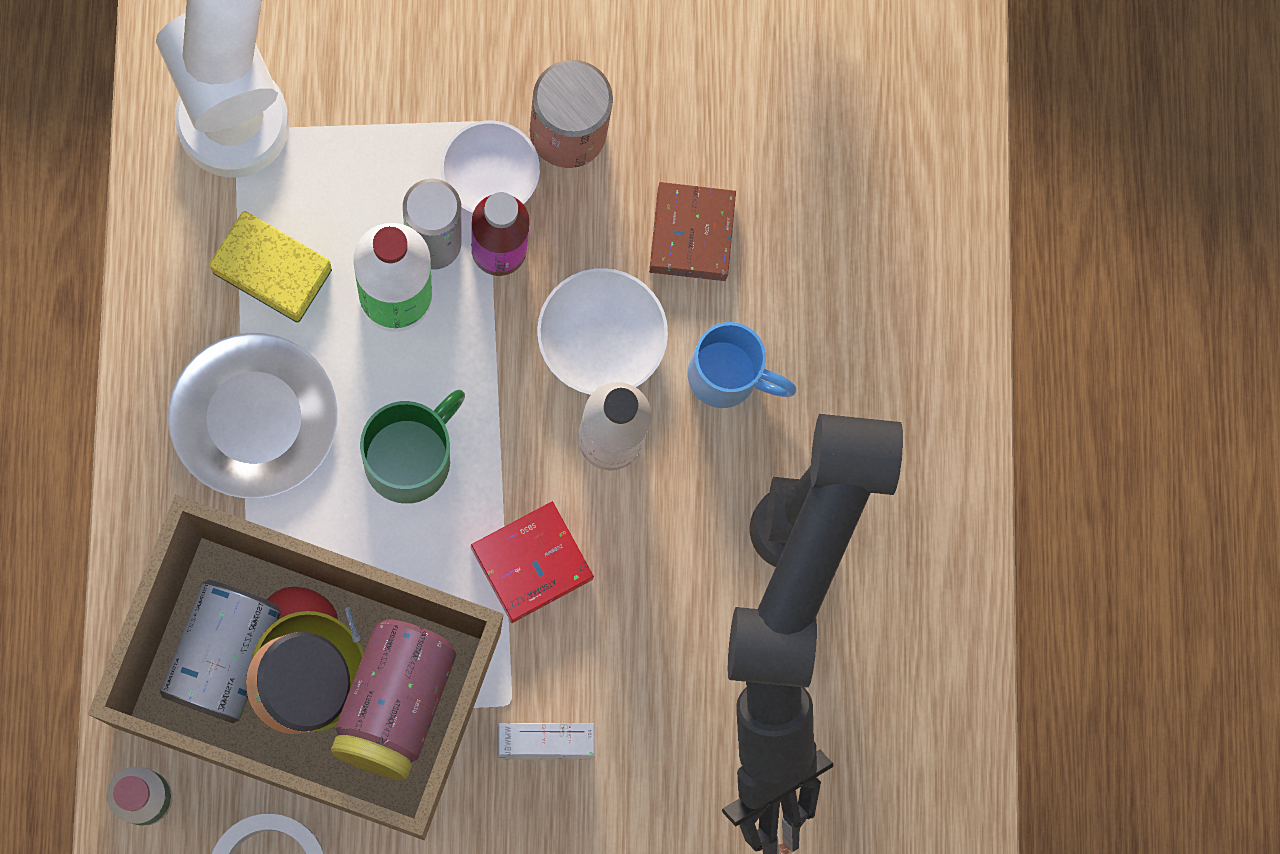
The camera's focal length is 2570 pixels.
Depth of pixel x=1148, y=314 minus depth of pixel x=397, y=74? Measure in feet. Format: JSON
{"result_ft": 2.2}
Has the box at x=546, y=741 got more than 16 feet of space between it and the camera? Format: JSON
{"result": false}
Tell me how far into the scene pixel x=642, y=141 sits, measured from the camera. Measure in feet. Format: JSON
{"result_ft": 8.1}
I want to know how far the bottle at x=139, y=796 is from the camera. Measure in feet. Format: JSON
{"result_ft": 7.3}
Check whether the distance from the camera to the can at x=570, y=113 exceeds 4 feet. Format: JSON
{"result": true}
